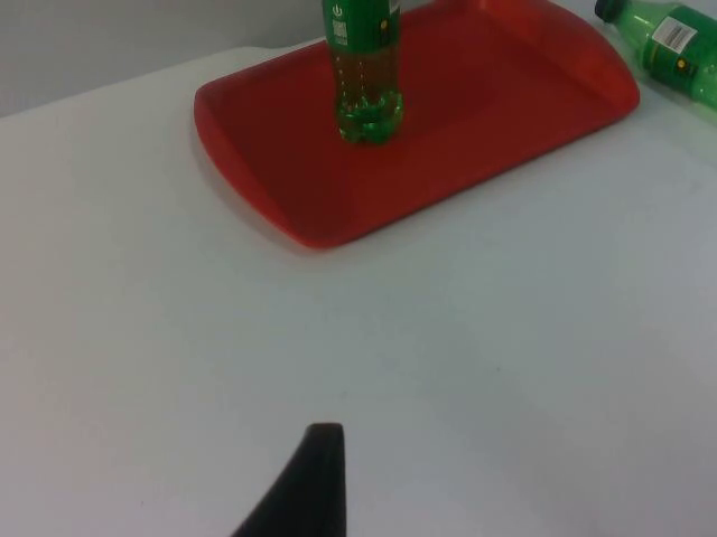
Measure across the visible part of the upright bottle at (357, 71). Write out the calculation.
True size ≈ 5.4 cm
Edge pixels: (333, 72), (398, 70)
Apparent size = √((398 − 333)² + (72 − 70)²) = 65 px
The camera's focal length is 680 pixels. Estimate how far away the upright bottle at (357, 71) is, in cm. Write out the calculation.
Depth = focal length × true size / apparent size = 680 × 5.4 / 65 = 56.5 cm
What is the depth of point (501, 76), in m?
0.675
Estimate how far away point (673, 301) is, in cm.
49.2
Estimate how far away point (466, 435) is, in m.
0.433
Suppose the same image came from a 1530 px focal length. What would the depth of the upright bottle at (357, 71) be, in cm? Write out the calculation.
Depth = focal length × true size / apparent size = 1530 × 5.4 / 65 = 127.1 cm
